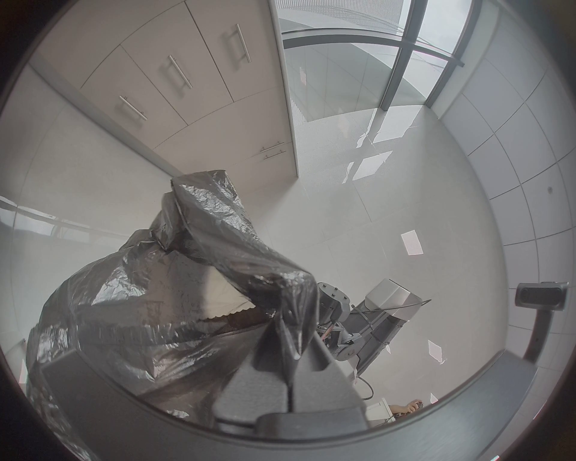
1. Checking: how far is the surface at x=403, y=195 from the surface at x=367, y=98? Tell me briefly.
approx 1.08 m
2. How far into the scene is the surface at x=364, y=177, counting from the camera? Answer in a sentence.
It's roughly 1.20 m from the lens.
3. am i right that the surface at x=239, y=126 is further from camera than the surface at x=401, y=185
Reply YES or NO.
NO
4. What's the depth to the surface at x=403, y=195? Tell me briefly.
Maybe 1.13 m.
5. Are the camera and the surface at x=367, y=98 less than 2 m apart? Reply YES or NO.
YES
